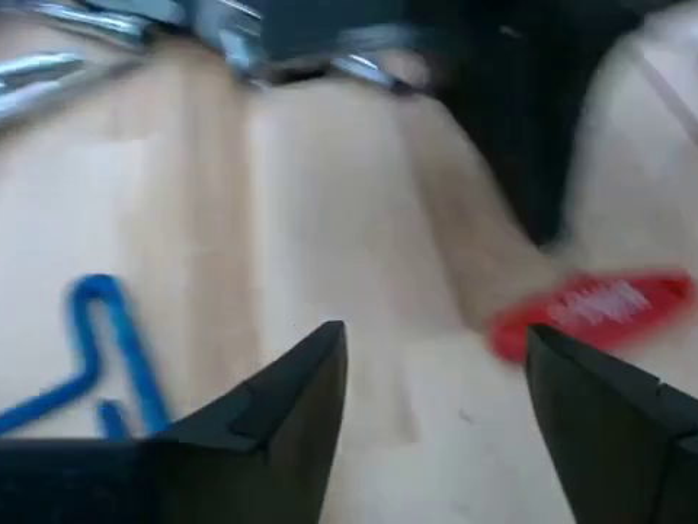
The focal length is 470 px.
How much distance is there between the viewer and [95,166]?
20.7 centimetres

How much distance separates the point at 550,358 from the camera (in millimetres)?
87

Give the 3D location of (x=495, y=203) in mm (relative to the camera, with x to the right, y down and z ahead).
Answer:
(60, -24, 190)

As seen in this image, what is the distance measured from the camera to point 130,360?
0.512ft

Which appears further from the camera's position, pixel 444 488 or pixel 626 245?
pixel 626 245

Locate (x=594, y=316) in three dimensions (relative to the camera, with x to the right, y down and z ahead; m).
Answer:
(0.086, 0.019, 0.158)

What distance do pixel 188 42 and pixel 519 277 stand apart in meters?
0.208

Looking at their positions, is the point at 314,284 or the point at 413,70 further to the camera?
the point at 413,70

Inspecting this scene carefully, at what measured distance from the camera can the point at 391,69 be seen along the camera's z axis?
241 millimetres

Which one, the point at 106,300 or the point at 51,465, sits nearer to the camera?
the point at 51,465

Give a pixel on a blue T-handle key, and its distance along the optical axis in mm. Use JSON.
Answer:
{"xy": [92, 352], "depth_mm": 159}

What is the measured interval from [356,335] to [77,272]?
10.3 cm

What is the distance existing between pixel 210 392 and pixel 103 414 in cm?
3.1

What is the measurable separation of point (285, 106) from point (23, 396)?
0.152m

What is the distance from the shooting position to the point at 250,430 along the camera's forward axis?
61 millimetres

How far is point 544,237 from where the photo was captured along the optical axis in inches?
6.81

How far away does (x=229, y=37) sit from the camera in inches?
9.25

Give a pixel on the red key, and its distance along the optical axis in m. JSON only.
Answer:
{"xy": [592, 315], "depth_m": 0.158}

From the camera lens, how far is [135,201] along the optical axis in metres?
0.196
